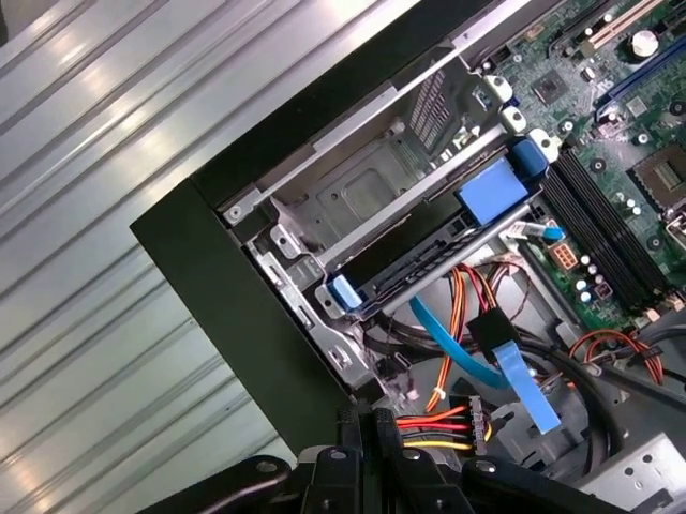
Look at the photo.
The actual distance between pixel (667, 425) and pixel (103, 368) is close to 42 cm.
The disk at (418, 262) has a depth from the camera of 20 cm.
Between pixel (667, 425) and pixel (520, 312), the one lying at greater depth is pixel (520, 312).
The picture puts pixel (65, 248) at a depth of 37 cm.
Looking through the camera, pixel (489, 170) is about 19 cm away.
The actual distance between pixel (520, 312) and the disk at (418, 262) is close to 18 cm.
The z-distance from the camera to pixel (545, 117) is 33 cm.
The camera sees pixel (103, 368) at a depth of 37 cm.
